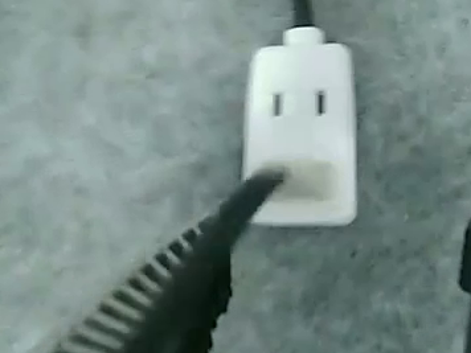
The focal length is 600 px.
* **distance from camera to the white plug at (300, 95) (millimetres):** 167
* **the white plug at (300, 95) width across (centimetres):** 3.0
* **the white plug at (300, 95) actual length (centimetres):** 5.8
